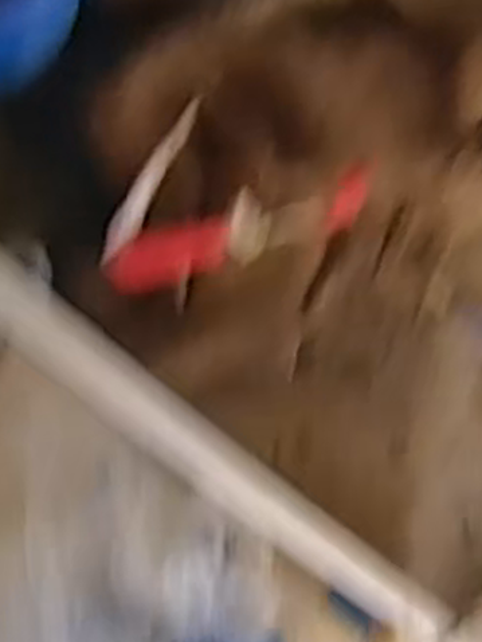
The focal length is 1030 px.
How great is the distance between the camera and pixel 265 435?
1.22 meters

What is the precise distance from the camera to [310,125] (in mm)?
1221

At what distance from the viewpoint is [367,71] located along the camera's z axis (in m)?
1.23

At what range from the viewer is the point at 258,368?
1.21m

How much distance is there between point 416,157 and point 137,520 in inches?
20.99

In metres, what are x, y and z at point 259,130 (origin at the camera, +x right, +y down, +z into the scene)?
(0.022, -0.214, 1.217)

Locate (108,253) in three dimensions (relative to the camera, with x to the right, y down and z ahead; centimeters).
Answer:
(-14.9, -7.4, 118.2)

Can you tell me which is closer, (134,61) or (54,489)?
(54,489)

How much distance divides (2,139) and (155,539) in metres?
0.51

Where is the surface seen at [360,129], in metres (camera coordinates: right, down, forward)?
(0.139, -0.218, 1.225)

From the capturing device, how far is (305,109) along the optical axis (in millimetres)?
1219

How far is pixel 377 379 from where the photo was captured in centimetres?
123.8

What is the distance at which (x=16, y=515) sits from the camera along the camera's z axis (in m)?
1.08

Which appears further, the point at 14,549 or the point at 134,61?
the point at 134,61

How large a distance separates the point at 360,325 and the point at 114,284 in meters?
0.29

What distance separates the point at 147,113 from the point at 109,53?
120 millimetres

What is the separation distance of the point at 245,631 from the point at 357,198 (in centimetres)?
51.6

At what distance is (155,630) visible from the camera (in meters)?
1.07

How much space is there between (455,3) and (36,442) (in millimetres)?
702

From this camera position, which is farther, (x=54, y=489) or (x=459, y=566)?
(x=459, y=566)

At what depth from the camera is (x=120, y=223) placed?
1.19m
